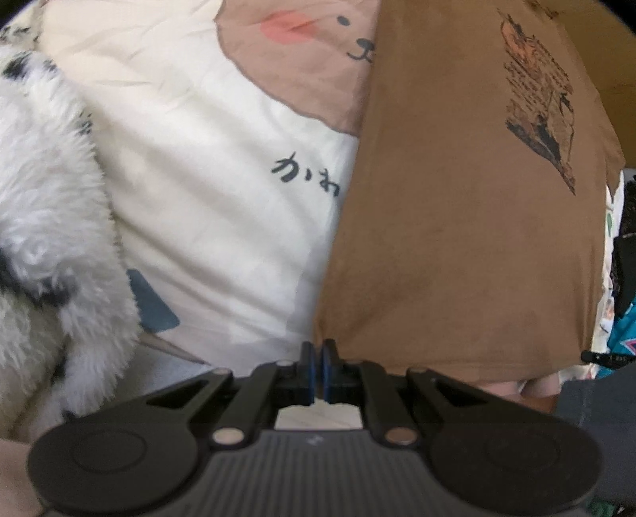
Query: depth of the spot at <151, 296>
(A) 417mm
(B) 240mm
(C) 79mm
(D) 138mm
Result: D
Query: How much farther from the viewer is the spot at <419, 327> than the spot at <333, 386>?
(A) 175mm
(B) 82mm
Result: B
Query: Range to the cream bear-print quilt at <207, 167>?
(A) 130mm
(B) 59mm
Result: A
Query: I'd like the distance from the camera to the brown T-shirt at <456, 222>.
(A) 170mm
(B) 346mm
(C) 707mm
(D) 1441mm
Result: A
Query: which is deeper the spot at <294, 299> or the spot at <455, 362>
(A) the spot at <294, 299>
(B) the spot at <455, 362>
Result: B
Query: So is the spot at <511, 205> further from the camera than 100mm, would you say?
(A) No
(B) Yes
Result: B
